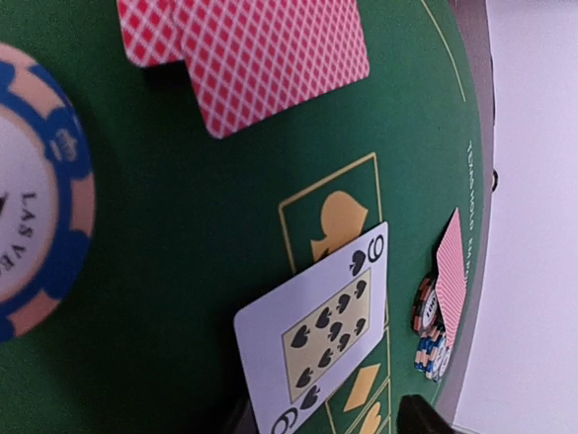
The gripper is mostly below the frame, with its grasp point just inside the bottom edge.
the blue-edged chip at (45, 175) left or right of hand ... left
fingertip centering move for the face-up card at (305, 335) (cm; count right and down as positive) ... [-0.7, -1.1]
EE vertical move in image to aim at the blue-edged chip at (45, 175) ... up
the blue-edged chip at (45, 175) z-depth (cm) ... 3.5
